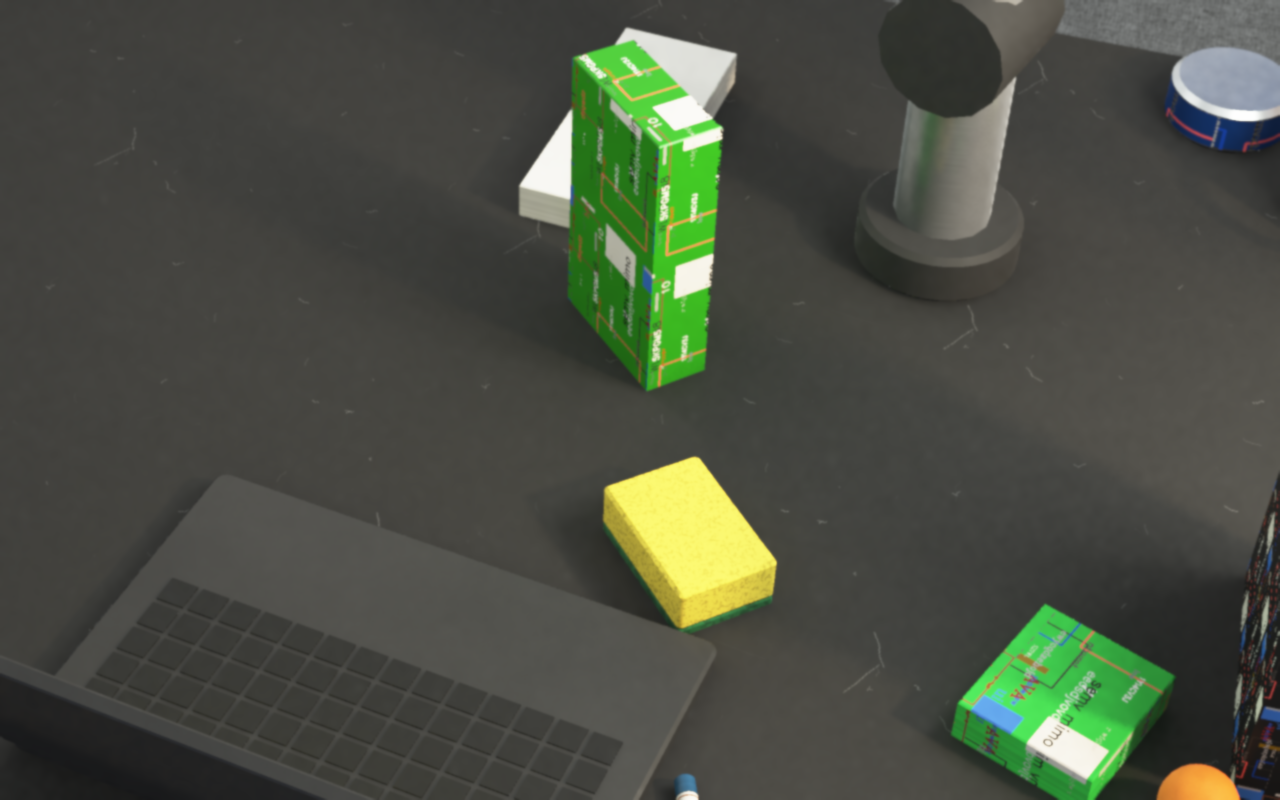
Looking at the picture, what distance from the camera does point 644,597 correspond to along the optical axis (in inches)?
47.72

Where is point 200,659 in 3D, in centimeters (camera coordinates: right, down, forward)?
(-22.7, 13.4, 115.2)

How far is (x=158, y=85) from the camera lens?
154.2 cm

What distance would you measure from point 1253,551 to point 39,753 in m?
0.653

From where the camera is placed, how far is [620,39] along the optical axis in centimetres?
156.0

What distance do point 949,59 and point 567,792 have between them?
0.485m

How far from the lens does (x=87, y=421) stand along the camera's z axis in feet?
4.253

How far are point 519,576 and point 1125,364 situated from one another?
414mm

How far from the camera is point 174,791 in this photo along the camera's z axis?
1039 mm

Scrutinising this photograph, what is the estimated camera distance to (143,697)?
113.2 cm

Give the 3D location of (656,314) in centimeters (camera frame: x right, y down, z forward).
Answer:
(1.0, -5.0, 129.3)

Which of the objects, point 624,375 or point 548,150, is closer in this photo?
point 624,375

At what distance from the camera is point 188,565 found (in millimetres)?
1201

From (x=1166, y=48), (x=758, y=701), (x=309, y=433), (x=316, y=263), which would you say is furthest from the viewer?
(x=1166, y=48)

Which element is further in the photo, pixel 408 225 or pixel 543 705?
pixel 408 225

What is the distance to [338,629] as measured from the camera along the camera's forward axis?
1.172 metres

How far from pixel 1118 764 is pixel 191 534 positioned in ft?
1.665

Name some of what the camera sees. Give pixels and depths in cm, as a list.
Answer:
- box [642, 212]: 125.5 cm
- sponge [688, 546]: 119.5 cm
